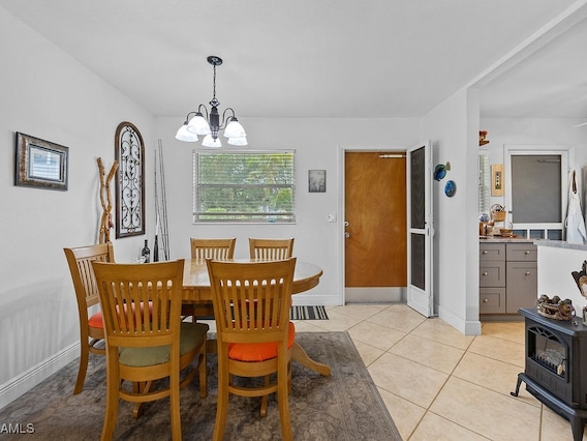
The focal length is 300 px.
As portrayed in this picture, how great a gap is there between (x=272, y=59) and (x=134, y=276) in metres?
2.00

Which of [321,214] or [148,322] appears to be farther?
[321,214]

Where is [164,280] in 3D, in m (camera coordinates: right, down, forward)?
(-0.62, 0.29, 1.47)

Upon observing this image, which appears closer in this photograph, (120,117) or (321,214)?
(120,117)

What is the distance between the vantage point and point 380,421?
1757 mm

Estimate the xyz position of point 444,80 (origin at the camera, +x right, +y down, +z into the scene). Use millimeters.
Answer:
(1450, -1340, 2915)

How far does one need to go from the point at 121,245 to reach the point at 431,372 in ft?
10.4

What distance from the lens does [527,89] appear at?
3136 millimetres

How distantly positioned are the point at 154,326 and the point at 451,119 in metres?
3.40

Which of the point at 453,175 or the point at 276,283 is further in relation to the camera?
the point at 453,175

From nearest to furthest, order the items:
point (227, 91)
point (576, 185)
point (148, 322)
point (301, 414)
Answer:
point (148, 322) < point (301, 414) < point (227, 91) < point (576, 185)

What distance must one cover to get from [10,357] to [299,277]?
193cm

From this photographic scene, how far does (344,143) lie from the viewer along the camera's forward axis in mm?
4051

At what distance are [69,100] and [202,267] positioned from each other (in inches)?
69.3

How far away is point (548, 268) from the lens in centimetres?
215

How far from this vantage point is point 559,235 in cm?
396

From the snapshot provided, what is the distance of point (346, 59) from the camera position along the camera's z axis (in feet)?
8.23

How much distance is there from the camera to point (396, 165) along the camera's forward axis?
4.17 m

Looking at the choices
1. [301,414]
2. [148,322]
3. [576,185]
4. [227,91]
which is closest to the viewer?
[148,322]

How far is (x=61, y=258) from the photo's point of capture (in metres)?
2.39

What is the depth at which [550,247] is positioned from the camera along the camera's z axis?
2.12 m

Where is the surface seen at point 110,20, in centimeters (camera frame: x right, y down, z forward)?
(-121, -132, 201)

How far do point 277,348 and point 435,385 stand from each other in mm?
1295
